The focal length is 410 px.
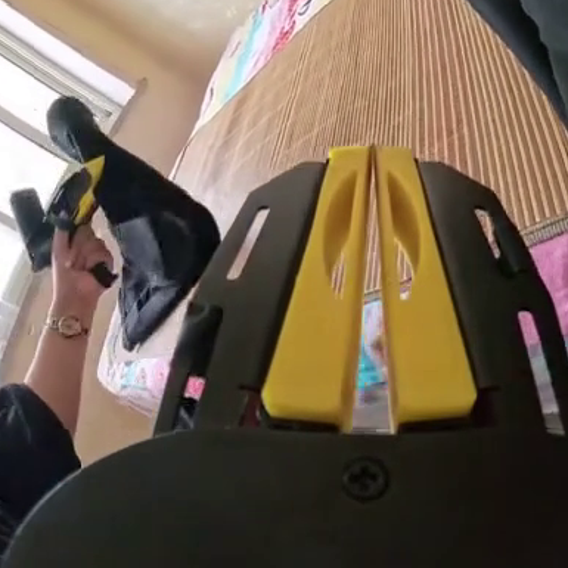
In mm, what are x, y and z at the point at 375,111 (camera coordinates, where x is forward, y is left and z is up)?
(511, -121, 230)

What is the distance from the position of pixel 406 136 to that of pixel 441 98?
61 mm

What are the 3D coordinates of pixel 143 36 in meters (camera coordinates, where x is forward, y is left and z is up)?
(1.914, 0.820, 1.264)

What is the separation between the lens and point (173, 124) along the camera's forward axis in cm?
199.4

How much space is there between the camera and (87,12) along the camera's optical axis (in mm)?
1783

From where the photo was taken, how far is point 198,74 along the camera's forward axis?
6.856 feet

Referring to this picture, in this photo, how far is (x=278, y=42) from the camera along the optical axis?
1.10m

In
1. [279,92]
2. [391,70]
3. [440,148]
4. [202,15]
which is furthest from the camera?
[202,15]

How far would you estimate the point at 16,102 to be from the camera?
1.77 meters

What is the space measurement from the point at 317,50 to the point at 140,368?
0.80m

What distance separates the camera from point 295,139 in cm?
70.3

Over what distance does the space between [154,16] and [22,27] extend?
28.51 inches

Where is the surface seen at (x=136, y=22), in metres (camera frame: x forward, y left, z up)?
(1.839, 0.850, 1.301)

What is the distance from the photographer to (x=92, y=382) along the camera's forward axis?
1.62 m

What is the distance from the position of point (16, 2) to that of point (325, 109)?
6.677 ft

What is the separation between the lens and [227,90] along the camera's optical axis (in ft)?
4.36

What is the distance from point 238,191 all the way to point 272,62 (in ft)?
1.56

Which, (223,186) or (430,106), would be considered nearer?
(430,106)

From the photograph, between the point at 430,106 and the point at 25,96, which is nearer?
the point at 430,106

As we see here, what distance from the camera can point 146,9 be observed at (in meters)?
1.76

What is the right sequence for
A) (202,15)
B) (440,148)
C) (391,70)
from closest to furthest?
(440,148), (391,70), (202,15)

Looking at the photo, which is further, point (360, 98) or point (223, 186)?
point (223, 186)

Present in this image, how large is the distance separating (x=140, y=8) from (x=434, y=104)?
201.0 centimetres
